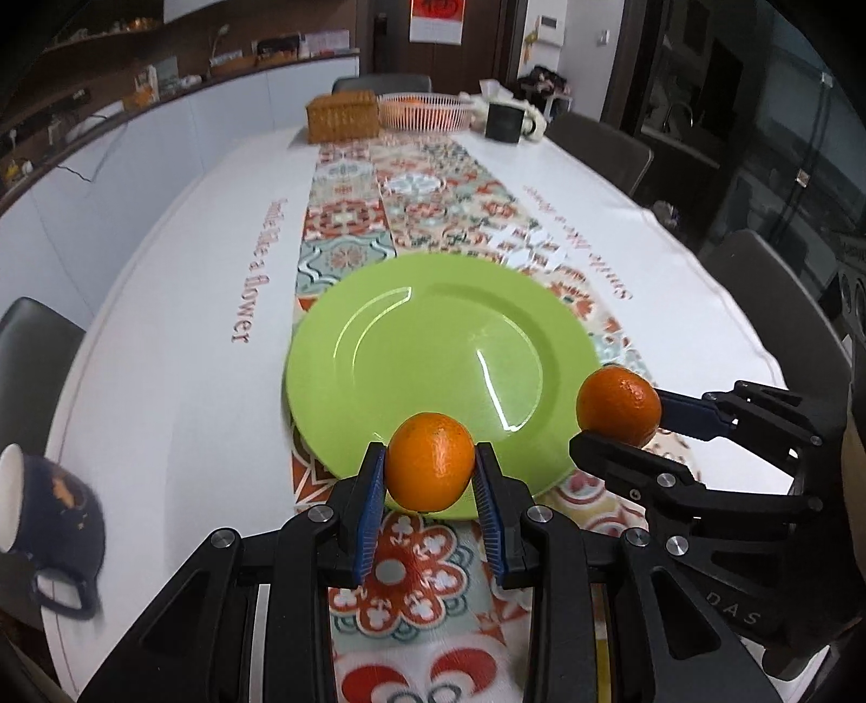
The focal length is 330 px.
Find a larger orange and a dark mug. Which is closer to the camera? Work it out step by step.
Larger orange: pixel (431, 450), depth ≈ 9.8 cm
Dark mug: pixel (506, 120), depth ≈ 59.5 cm
Compare the depths: 9.8 < 59.5
Answer: larger orange
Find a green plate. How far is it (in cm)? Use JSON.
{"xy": [464, 338], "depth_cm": 24.8}
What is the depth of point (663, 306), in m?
0.31
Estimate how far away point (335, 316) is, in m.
0.24
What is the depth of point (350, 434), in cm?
18.9
